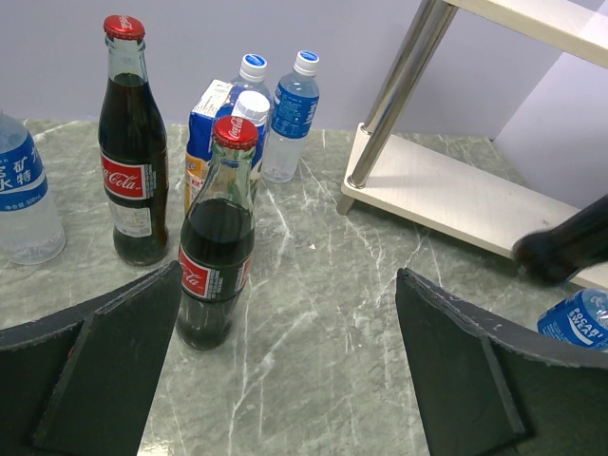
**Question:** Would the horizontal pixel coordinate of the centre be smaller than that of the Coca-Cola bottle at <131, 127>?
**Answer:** no

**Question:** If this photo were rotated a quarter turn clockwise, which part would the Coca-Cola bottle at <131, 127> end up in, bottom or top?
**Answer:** top

